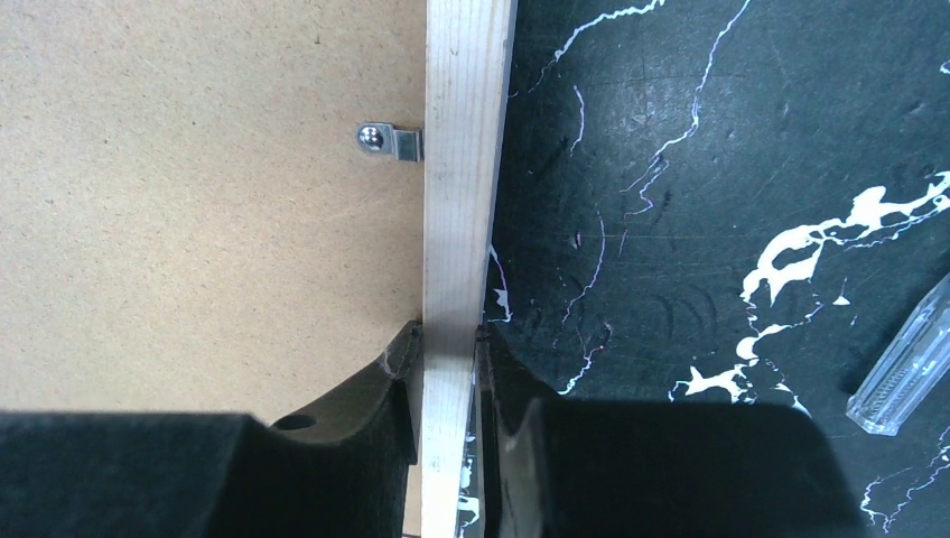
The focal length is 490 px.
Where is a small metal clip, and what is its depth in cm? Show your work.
Pixel: (381, 139)
Edge pixels: (356, 133), (421, 148)
Size in pixels = √((421 - 356)² + (148 - 133)²) = 67 px
Real size ≈ 1.5 cm
Depth = focal length × real size / size in pixels = 490 × 1.5 / 67 = 11.0 cm
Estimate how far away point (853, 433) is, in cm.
16.9
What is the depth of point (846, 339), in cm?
14.4
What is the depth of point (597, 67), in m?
0.107
